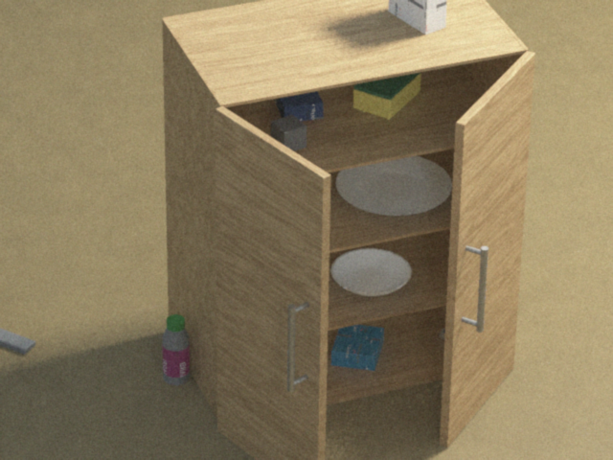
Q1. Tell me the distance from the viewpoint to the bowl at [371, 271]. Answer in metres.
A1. 4.26

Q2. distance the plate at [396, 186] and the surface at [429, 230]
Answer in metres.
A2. 0.13

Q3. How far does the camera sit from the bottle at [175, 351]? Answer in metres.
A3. 4.22

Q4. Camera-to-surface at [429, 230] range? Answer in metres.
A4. 4.11

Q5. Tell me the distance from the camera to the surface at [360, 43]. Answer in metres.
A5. 4.00

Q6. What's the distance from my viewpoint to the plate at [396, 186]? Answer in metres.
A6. 4.20

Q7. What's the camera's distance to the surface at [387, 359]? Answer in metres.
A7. 4.32

